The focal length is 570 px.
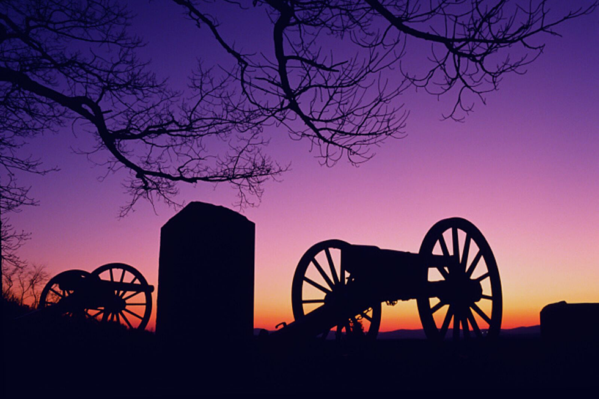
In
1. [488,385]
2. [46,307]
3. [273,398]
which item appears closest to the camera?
[273,398]

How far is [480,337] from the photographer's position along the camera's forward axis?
275 inches

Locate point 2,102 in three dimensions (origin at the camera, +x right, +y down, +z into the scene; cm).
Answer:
(-470, -153, 898)

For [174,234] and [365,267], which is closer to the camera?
[174,234]

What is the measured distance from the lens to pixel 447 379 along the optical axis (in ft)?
14.8

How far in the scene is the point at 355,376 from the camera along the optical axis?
479cm

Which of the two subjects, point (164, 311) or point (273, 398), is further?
point (164, 311)

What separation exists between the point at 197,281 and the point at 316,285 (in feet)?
9.46

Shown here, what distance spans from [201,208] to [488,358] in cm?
353

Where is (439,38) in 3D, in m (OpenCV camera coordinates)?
(1.47, -1.70, 5.98)

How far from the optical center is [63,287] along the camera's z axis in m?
12.2

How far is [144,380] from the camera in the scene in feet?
15.1

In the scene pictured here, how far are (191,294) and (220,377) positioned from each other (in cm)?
88

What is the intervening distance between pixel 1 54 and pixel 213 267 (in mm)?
5563

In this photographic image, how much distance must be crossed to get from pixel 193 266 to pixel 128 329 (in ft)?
19.3

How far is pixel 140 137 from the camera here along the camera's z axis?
9.77 metres

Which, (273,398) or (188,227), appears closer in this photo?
(273,398)

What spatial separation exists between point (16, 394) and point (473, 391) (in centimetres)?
297

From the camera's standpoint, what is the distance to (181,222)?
5.48 m

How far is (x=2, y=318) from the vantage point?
4.48 m

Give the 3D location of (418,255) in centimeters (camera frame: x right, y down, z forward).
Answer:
(145, 68, 694)

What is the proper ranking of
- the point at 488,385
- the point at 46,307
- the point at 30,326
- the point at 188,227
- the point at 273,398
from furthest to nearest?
the point at 46,307
the point at 30,326
the point at 188,227
the point at 488,385
the point at 273,398

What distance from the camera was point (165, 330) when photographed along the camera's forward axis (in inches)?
214
